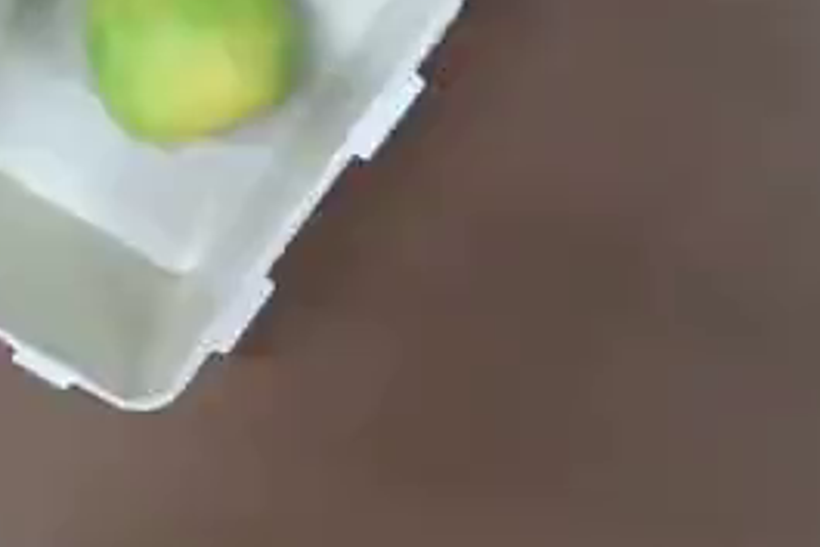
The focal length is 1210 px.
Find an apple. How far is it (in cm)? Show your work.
Location: (193, 38)
Endpoints: (97, 80), (295, 1)
Size in the image = √((295 - 97)² + (80 - 1)²) = 213 px
Actual size ≈ 8.4 cm
Distance = focal length · actual size / size in the image = 1210 · 8.4 / 213 = 47.7 cm
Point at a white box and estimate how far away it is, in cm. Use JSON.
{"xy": [44, 261], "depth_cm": 50.7}
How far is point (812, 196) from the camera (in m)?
0.54
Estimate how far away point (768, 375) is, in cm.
57.2
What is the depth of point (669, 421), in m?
0.58
